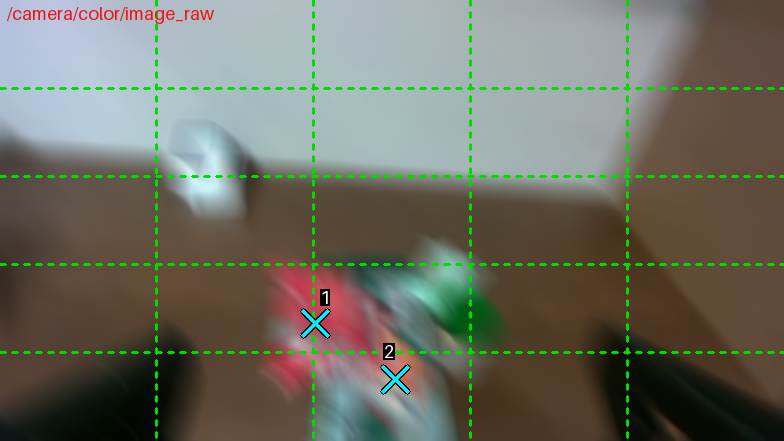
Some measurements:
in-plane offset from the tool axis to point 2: Right by 0.5cm; down by 25.6cm.
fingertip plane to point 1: 31.1cm.
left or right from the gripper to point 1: Left.
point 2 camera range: 41.8cm.
